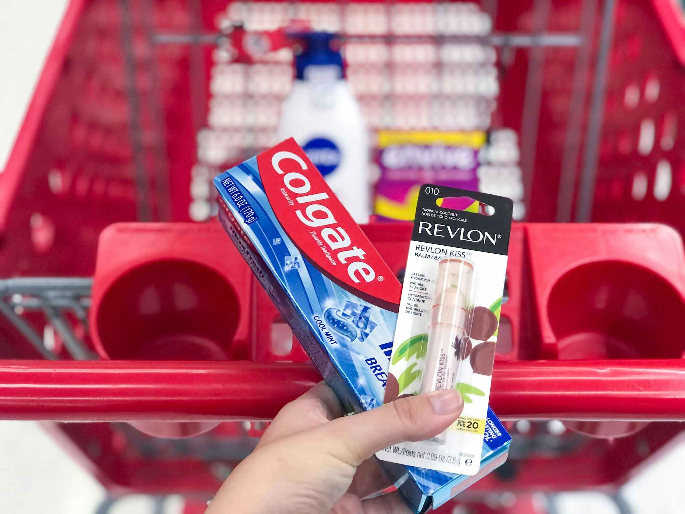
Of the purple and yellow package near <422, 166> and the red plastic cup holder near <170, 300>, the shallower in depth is the red plastic cup holder.
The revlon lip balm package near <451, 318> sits 47 centimeters from the camera.
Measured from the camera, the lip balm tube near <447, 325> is 47 centimeters away.
